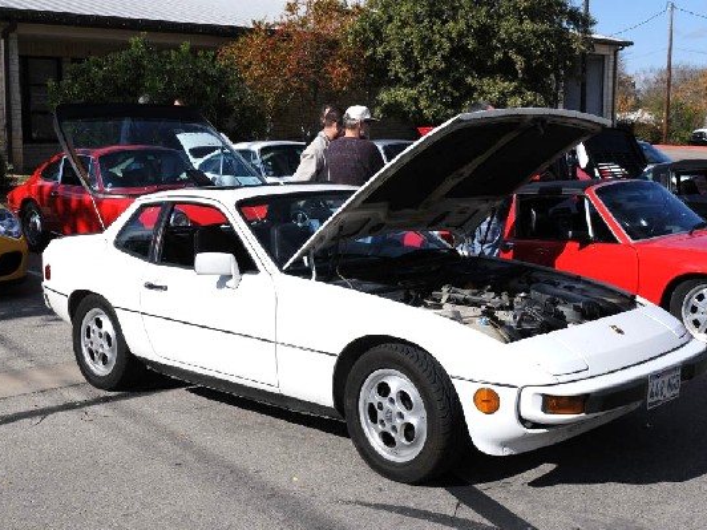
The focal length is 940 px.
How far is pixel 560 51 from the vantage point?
70.5 ft

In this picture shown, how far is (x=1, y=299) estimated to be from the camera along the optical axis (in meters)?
9.09

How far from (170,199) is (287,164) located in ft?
27.2

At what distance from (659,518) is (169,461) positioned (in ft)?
7.86

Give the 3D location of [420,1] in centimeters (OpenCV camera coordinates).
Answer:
(147, -578, 2066)

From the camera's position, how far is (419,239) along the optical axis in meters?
5.87

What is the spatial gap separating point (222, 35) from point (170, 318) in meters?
18.0

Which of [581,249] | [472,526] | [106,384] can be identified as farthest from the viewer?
[581,249]

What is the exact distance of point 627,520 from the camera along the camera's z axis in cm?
411

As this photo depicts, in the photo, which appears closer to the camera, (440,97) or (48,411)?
(48,411)

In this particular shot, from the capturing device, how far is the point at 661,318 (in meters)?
5.02

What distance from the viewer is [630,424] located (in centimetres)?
541

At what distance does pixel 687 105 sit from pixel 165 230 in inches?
1946

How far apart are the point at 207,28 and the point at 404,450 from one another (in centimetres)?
1904

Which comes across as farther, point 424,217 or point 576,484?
point 424,217

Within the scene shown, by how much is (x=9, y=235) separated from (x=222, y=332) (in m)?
4.72

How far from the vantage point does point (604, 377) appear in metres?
4.27

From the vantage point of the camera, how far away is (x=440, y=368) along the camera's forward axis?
14.2 ft

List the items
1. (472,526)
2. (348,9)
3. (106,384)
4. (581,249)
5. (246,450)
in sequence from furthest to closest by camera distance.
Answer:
(348,9) → (581,249) → (106,384) → (246,450) → (472,526)

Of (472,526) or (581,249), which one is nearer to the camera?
(472,526)

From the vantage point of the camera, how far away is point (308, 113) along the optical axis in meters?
22.6

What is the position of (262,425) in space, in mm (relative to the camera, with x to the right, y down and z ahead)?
(-526, 929, 5424)

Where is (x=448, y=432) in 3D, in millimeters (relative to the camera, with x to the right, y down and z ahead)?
(429, 757, 4255)
